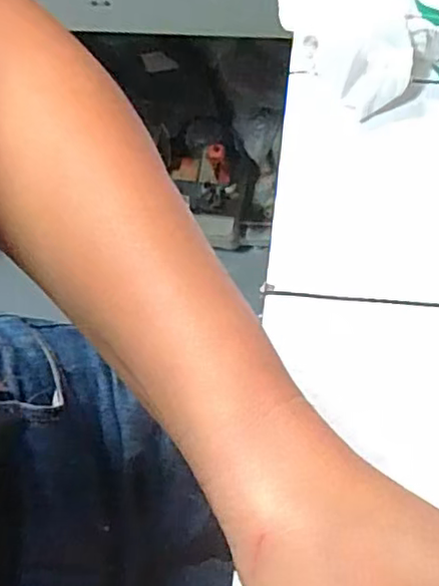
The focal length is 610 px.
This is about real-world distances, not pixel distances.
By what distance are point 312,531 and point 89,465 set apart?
0.278 m

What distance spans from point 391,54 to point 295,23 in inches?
2.02

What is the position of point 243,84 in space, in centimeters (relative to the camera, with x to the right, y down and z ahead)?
(4.0, -28.3, 87.3)

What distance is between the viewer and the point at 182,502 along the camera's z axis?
0.414 meters

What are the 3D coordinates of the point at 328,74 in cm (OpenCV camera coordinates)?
(5.7, -10.8, 31.2)

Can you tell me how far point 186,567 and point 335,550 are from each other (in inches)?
12.11

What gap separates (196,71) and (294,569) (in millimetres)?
834

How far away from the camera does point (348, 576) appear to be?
0.120 m

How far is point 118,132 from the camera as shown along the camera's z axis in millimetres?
211

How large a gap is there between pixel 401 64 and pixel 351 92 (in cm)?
2.7

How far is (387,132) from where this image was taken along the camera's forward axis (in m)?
0.305

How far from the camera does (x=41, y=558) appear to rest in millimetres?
315

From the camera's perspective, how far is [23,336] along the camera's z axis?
42.1 centimetres

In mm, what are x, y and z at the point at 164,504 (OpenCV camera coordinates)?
(-34, 142, 404)

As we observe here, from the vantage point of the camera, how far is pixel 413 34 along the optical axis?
29.2 centimetres

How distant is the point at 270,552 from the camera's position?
128 millimetres

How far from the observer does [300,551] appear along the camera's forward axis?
126 mm
